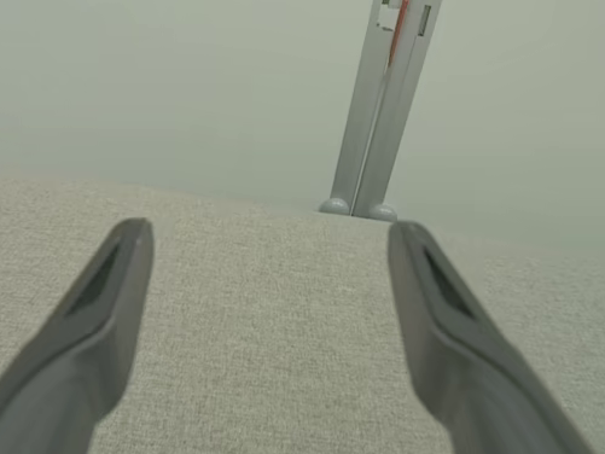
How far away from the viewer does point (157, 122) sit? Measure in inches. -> 29.3
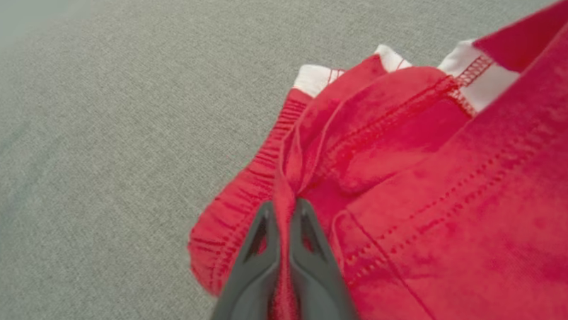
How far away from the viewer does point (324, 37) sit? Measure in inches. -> 10.2
